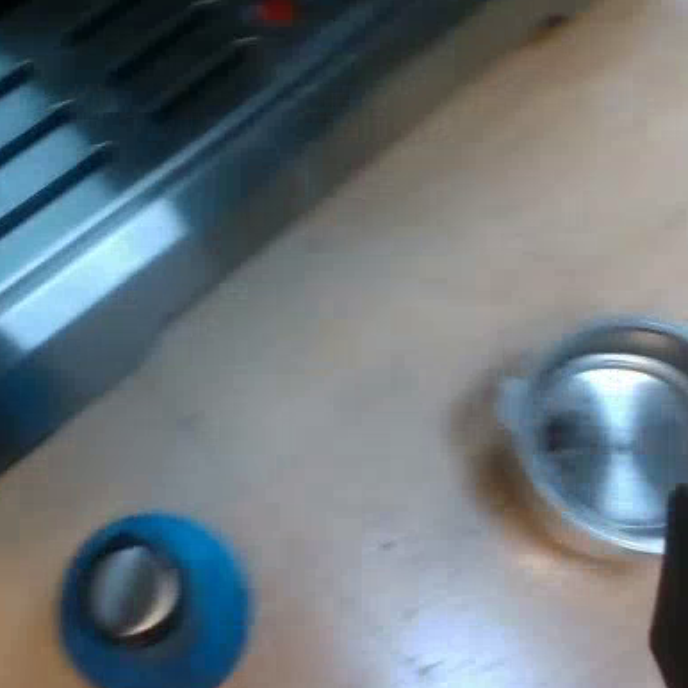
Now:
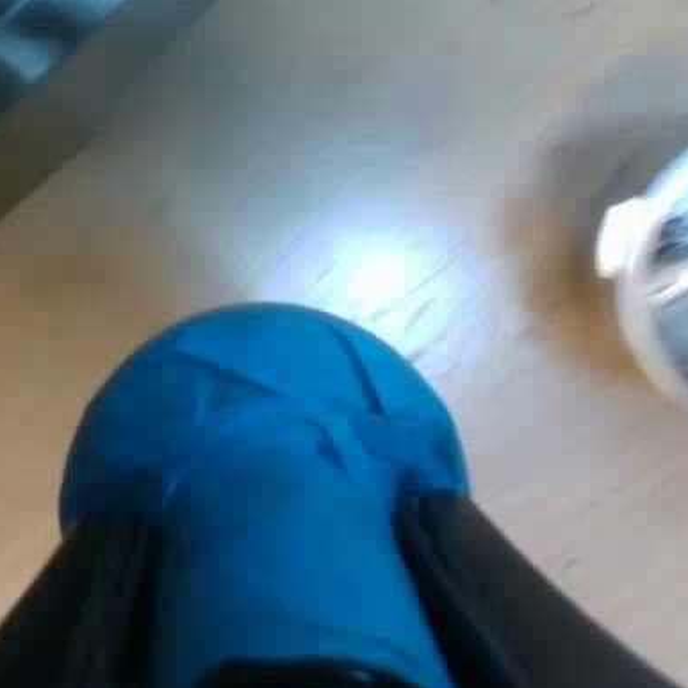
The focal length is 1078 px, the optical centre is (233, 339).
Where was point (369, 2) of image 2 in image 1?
[337, 294]
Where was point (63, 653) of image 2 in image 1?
on the gripper
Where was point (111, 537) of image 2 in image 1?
on the gripper
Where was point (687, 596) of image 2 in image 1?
out of view
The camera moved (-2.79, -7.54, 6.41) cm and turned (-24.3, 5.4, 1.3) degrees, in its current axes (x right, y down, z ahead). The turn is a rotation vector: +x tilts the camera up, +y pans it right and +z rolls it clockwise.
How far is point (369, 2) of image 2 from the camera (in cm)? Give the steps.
Match in image 1: (337, 294)
Lens distortion: small
With the camera's turn undone = (337, 294) rotated by (24.3, -5.4, -1.3) degrees = (233, -203)
Shift in y = -203 - 2 = -205 px
Pixels from centre = -203 - 339 = -542 px
Depth = (focal length * move down - pixels from centre * move ahead) / shift = (1078 * (-7.54) - (-542) * 6.41) / (-205) = (-8128.12 - (-3474.22)) / (-205) = -4653.9 / (-205) = 22.7 cm
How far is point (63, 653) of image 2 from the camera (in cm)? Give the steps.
Match in image 1: it moves with the camera, so can't triangulate
Depth by eye: about 8.6 cm
